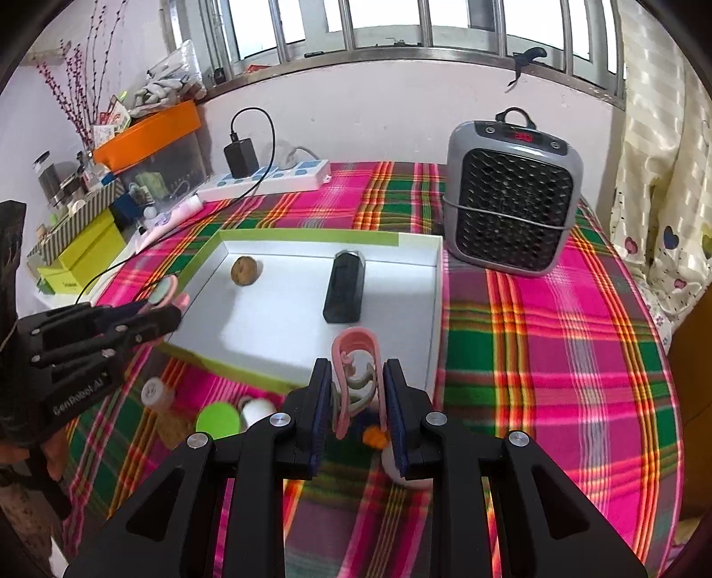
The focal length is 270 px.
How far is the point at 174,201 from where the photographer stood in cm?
48.4

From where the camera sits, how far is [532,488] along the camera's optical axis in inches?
1.72

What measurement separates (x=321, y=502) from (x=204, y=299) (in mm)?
221

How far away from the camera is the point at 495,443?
0.218ft

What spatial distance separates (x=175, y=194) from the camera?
0.484 meters

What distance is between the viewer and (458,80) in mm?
341

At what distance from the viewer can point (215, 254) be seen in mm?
277

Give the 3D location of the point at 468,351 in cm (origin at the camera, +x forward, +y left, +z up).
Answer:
(18.5, -8.3, -3.9)

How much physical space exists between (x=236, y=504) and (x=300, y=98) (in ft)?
1.942

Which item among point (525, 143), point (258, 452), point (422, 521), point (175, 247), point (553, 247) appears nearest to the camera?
point (258, 452)

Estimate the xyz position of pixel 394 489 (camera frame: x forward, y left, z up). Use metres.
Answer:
(0.129, -0.023, -0.111)

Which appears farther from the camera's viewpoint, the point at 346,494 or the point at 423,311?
the point at 423,311

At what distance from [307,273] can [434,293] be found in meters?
0.119

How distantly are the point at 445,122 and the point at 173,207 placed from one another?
0.584 metres

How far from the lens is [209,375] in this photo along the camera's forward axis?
0.636 ft

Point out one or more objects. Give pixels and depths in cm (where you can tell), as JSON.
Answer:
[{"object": "pink loop-shaped clip", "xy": [354, 374]}, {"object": "walnut", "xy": [245, 269], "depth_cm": 24.5}, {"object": "grey heater", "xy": [512, 200], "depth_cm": 17.6}, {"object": "small toy", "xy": [374, 438], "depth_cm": 13.7}]

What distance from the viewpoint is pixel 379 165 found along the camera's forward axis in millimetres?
439

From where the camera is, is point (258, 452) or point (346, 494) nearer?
point (258, 452)
